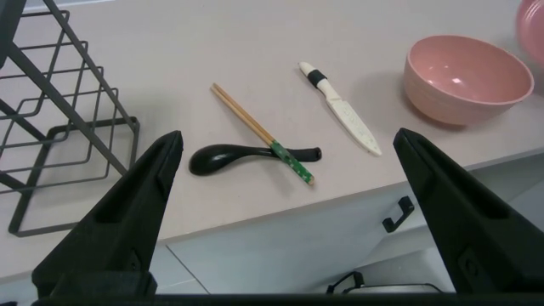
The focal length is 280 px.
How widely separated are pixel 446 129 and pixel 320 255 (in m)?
0.333

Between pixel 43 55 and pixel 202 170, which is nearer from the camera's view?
pixel 202 170

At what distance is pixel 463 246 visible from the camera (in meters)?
0.085

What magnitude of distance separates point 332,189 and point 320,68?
0.802ft

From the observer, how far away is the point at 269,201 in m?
0.319

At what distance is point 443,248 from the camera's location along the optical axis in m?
0.095

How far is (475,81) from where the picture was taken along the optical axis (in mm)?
411

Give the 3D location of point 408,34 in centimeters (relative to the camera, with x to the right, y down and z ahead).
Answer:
(27.3, -24.3, 55.4)

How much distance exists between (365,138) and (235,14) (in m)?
0.427

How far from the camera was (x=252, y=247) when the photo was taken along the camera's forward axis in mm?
422

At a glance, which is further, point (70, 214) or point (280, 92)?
point (280, 92)

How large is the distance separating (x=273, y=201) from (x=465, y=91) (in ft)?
1.105

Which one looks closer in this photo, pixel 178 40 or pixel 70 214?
pixel 70 214

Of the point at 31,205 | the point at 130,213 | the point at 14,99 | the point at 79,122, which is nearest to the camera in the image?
the point at 130,213

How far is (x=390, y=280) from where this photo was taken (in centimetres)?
98.7

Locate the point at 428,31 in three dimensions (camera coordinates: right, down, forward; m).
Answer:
(0.320, -0.255, 0.565)

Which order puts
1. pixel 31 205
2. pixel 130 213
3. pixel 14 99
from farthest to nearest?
pixel 14 99, pixel 31 205, pixel 130 213

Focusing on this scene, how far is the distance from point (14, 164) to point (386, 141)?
0.486 metres

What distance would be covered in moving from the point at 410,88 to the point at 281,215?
24.6 cm

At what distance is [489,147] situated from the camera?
0.370 meters

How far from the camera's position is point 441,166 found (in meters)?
0.103

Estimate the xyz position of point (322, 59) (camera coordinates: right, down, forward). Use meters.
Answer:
(0.092, -0.174, 0.500)

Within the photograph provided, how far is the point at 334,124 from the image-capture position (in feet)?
1.297
